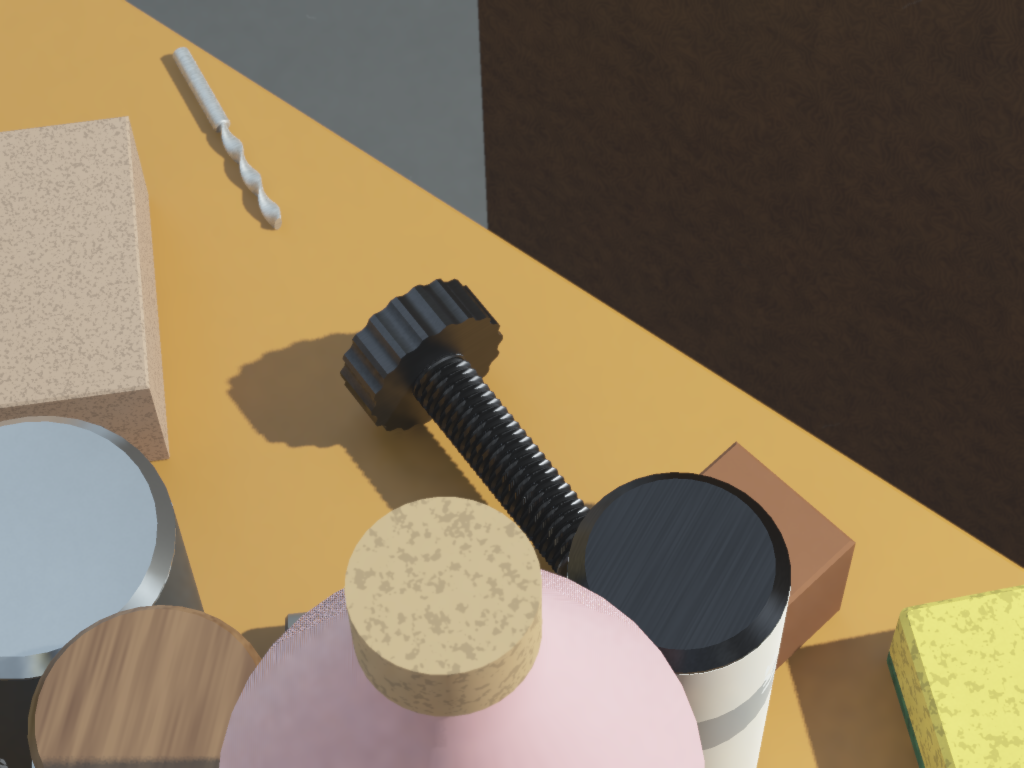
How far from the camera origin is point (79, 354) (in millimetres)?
697

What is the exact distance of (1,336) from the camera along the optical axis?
70.1cm

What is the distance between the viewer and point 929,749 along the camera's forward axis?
0.656 m

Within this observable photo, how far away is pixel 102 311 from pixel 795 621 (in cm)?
22.3

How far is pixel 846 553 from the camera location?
0.660 m

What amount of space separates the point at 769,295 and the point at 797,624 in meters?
0.735

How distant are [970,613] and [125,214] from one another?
0.913 feet

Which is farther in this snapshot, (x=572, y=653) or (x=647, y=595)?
(x=647, y=595)

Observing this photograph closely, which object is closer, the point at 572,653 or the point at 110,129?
the point at 572,653

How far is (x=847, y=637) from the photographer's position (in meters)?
0.694

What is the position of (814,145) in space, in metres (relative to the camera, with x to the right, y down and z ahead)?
(0.160, -0.126, 1.252)

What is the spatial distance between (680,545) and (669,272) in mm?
897

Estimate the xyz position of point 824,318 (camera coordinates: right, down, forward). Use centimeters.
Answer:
(18.1, -3.8, 137.2)

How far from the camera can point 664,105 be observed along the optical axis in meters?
1.318

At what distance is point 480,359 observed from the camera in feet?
2.375

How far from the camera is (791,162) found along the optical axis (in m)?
1.278

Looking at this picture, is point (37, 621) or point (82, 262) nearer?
point (37, 621)
